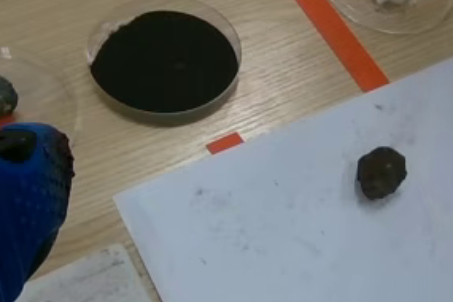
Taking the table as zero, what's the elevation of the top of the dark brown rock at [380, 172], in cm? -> It reaches 1.7 centimetres.
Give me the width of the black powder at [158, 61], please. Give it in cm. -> About 8.3 centimetres across.
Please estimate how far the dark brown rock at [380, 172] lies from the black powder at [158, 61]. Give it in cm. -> approx 14.4 centimetres
